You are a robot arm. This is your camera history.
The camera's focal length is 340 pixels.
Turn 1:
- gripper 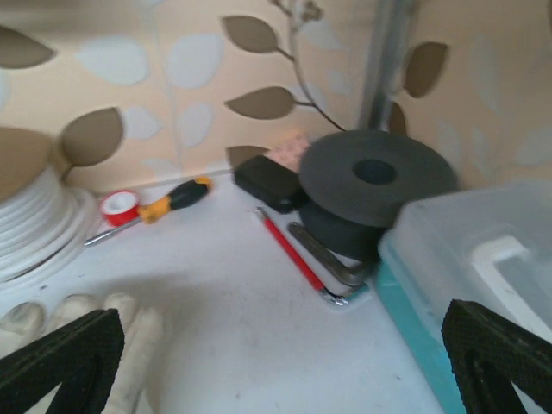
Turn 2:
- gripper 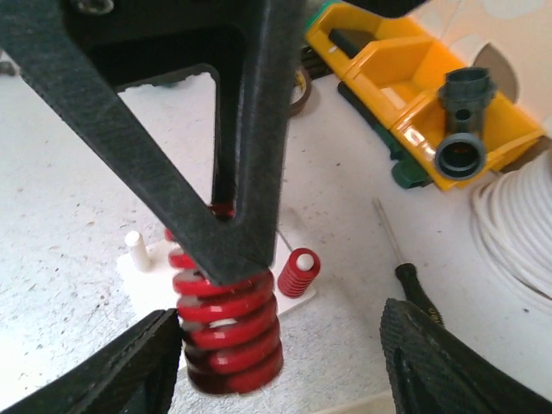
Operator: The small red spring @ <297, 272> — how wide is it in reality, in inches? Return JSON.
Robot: {"estimate_in": 1.1}
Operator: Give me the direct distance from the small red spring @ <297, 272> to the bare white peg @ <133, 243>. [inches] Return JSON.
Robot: {"estimate_in": 5.4}
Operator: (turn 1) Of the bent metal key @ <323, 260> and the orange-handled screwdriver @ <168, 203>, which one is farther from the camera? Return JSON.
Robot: {"estimate": "orange-handled screwdriver"}
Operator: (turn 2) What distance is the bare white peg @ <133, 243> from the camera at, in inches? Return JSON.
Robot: {"estimate_in": 10.5}
